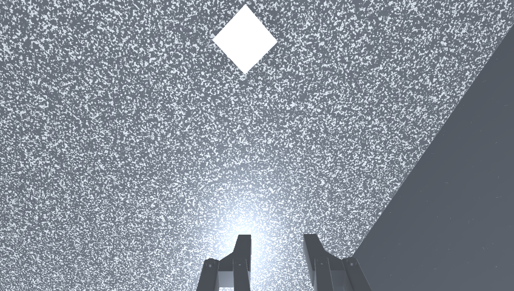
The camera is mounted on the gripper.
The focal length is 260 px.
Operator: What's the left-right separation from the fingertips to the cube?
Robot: left 2.2 centimeters
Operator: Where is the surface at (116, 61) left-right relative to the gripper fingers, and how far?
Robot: left 15.0 centimeters
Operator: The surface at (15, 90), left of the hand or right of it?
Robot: left
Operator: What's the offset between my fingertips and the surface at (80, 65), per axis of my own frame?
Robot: left 18.5 centimeters, up 9.7 centimeters, forward 13.5 centimeters
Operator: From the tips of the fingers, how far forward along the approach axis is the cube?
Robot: 10.0 centimeters
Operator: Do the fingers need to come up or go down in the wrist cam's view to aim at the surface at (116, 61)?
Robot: up
